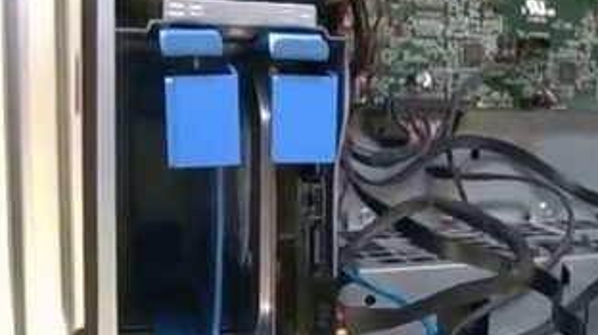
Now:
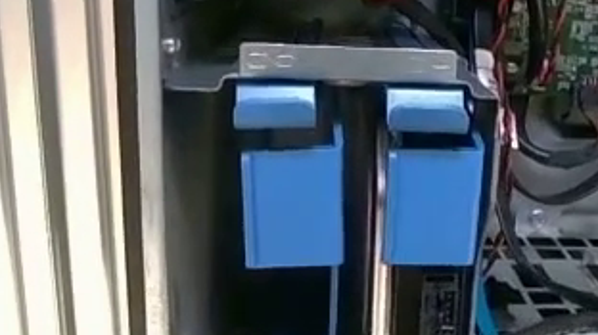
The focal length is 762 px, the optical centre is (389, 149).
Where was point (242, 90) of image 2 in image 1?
[165, 32]
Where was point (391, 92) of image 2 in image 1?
[272, 35]
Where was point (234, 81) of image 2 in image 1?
[159, 25]
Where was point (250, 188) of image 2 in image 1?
[172, 104]
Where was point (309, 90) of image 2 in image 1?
[215, 32]
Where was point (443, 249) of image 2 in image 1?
[313, 153]
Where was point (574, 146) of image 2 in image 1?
[390, 150]
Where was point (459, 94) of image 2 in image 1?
[318, 37]
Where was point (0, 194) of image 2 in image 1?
out of view
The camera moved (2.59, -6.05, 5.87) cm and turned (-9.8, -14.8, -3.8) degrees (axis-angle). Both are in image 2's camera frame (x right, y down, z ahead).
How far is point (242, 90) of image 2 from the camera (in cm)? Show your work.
Same point in image 1: (165, 32)
Lens distortion: small
With the camera's turn undone = (165, 32) rotated by (9.8, 14.8, 3.8) degrees = (376, -108)
Parallax in y = -108 - 90 = -198 px
Pixels from centre = -108 - 149 = -257 px
Depth = (focal length × move down - pixels from centre × move ahead) / parallax = (762 × (-6.05) - (-257) × 5.87) / (-198) = (-4610.1 - (-1508.59)) / (-198) = -3101.51 / (-198) = 15.7 cm
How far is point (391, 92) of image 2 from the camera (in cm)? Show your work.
Same point in image 1: (272, 35)
Lens distortion: small
With the camera's turn undone = (272, 35) rotated by (9.8, 14.8, 3.8) degrees = (482, -104)
Parallax in y = -104 - 92 = -196 px
Pixels from centre = -104 - 149 = -253 px
Depth = (focal length × move down - pixels from centre × move ahead) / parallax = (762 × (-6.05) - (-253) × 5.87) / (-196) = (-4610.1 - (-1485.11)) / (-196) = -3124.99 / (-196) = 15.9 cm
